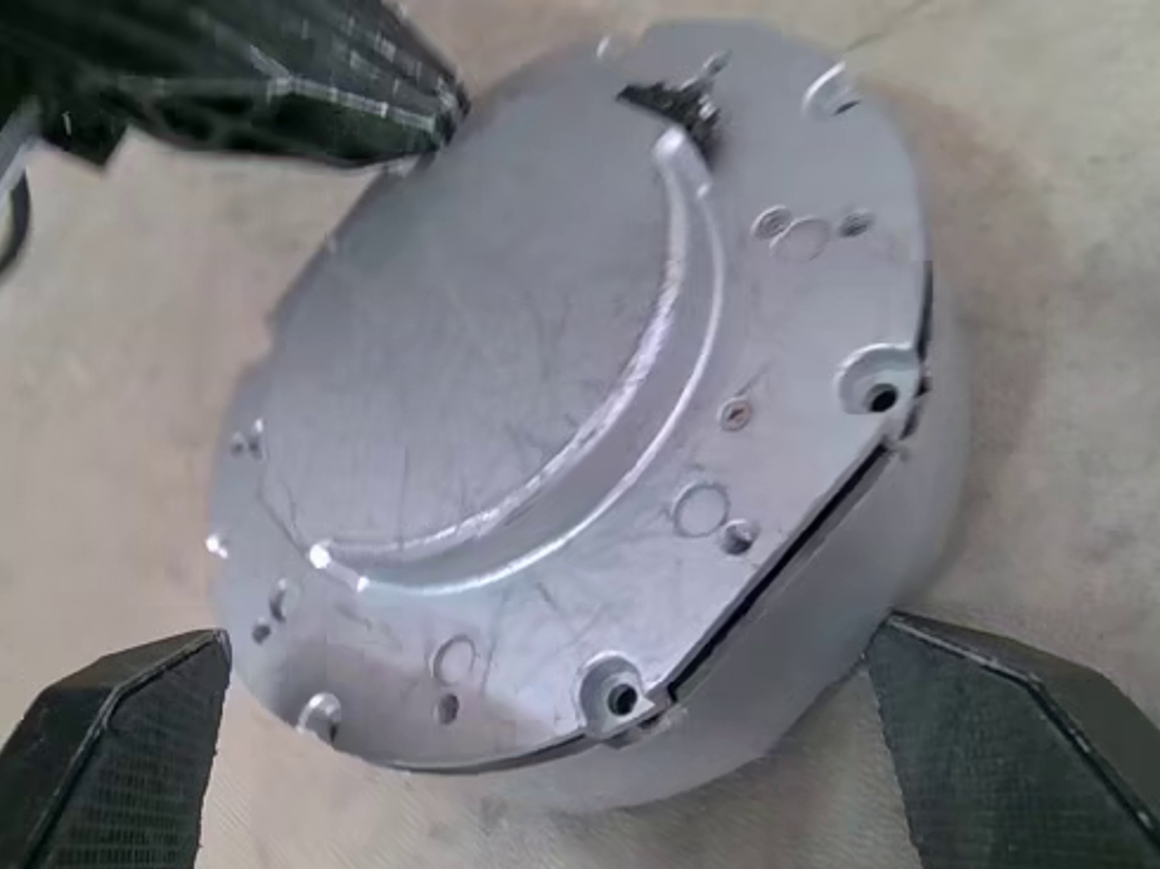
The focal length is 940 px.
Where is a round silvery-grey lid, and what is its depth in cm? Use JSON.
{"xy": [585, 361], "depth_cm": 9.3}
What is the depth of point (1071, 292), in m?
0.103
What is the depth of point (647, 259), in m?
0.093
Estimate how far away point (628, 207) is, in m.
0.097
